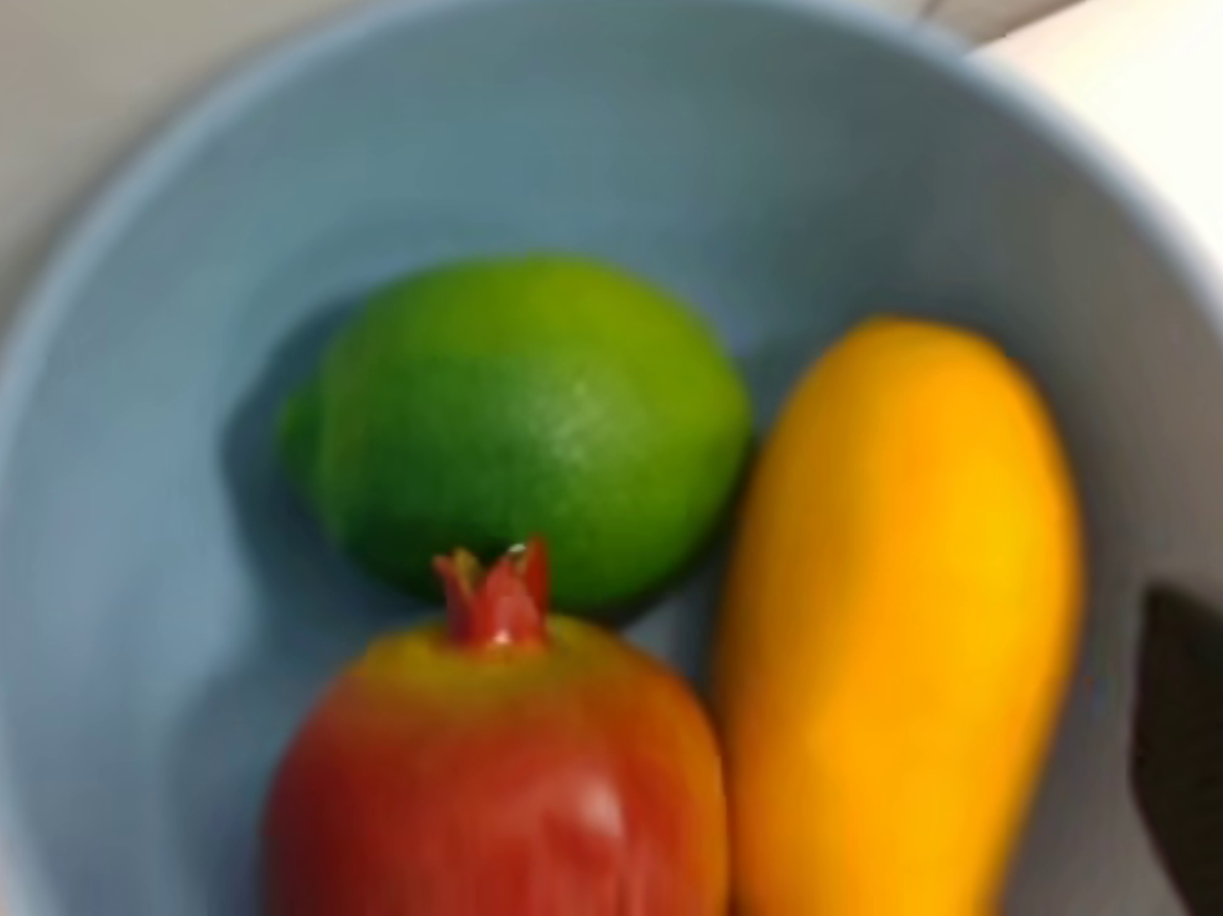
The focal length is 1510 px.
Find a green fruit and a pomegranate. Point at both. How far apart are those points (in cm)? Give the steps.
Green fruit: pixel (525, 415), depth ~ 24.8 cm
Pomegranate: pixel (500, 779), depth ~ 20.6 cm
Gap across the image ~ 4.7 cm
Depth gap = 24.8 - 20.6 = 4.2 cm
Straight-line distance = sqrt(gap across the image**2 + depth gap**2) = sqrt(4.7**2 + 4.2**2) = 6.3 cm
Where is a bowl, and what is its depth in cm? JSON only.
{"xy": [131, 467], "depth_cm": 25.9}
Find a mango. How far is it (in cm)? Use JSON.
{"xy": [904, 617], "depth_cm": 24.0}
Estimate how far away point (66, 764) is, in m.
0.228
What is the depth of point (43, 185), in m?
0.251
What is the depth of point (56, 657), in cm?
23.3
